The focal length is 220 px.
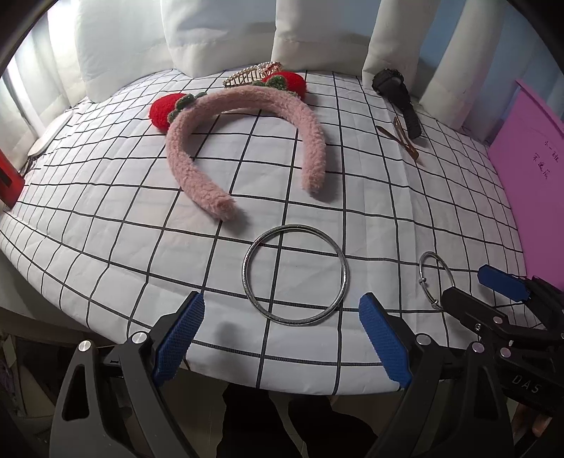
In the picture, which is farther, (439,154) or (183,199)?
(439,154)

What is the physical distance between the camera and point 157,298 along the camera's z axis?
0.420 ft

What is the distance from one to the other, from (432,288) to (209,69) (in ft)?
1.393

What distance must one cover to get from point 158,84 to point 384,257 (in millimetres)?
427

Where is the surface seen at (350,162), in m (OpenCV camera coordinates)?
(0.065, -0.069, 0.191)

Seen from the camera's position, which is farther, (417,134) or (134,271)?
(417,134)

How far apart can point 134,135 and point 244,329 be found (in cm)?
26.1

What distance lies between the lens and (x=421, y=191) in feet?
0.607

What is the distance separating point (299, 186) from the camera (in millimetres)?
177

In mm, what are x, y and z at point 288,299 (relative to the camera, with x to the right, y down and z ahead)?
(4, 42, 137)

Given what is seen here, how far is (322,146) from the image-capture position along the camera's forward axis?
0.552 ft

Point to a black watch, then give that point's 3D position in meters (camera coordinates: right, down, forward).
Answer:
(396,95), at (0.163, -0.199, 0.228)

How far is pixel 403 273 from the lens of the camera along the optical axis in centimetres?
14.7

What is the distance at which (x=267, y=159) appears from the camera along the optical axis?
0.618 feet

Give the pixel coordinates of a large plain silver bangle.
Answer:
[295, 275]

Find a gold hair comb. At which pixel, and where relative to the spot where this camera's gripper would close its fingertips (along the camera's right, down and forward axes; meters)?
(252, 75), offset (-0.043, -0.264, 0.114)

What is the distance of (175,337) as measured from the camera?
7.7 centimetres

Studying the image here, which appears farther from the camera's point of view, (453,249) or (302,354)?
(453,249)

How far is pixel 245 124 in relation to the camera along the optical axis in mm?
210

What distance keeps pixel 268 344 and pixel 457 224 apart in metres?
0.214
